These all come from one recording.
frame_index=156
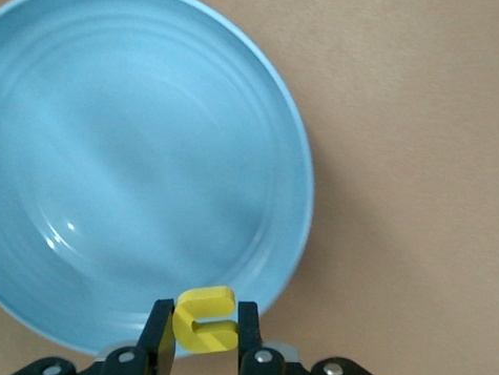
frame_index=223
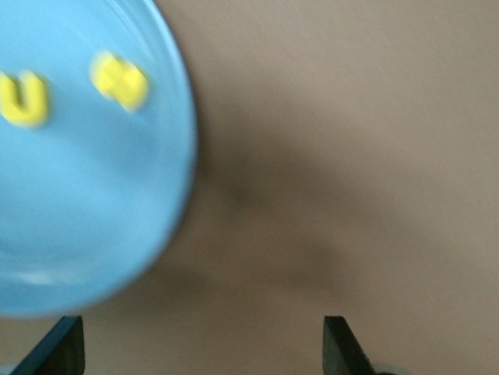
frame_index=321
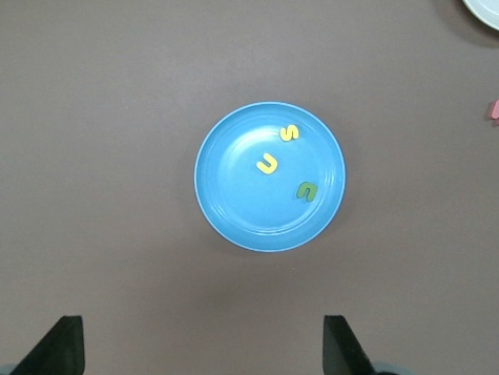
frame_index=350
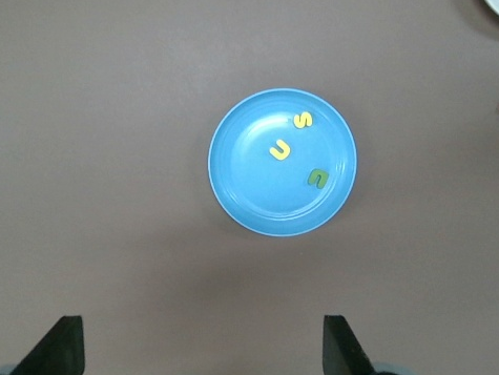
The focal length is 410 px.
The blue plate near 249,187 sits 56.0 cm from the camera.
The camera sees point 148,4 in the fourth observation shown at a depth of 52.1 cm.
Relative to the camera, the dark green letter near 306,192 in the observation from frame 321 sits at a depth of 55.4 cm.
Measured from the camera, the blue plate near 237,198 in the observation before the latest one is 55.0 cm away.
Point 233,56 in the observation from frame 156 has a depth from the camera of 18.7 cm.
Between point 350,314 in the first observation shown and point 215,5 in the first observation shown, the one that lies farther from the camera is point 350,314 in the first observation shown.
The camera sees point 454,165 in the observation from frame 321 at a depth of 56.6 cm.
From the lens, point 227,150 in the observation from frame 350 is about 54.5 cm away.
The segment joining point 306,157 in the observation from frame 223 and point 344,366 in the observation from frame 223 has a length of 10.4 cm.
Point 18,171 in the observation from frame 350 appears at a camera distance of 54.7 cm.
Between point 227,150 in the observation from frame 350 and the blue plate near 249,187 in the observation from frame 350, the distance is 6.0 cm.
